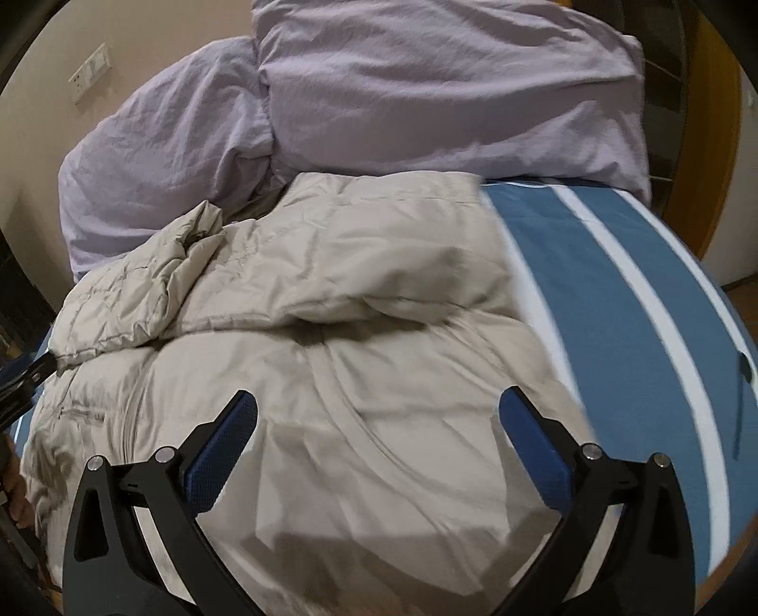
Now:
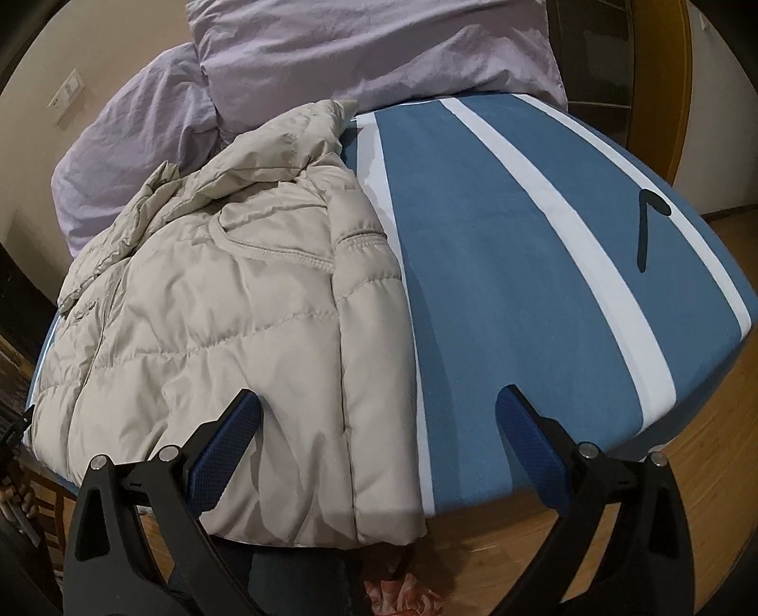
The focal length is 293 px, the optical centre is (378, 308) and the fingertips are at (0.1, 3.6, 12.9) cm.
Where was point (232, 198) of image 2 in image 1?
[344, 329]
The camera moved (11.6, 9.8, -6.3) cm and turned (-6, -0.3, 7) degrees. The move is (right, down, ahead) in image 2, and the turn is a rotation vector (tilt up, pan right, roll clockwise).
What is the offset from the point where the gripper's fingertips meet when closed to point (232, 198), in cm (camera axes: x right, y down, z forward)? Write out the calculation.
In image 1: (344, 329)
Lens distortion: too large to triangulate
Estimated depth ≈ 23.2 cm
Right of the camera ≈ -13.3 cm
Down from the camera ≈ -10.1 cm
Offset = (right, down, depth) − fingertips = (-13.3, -10.1, 23.2) − (0.1, 3.6, 12.9) = (-13.4, -13.7, 10.3) cm
Between the fingers? no
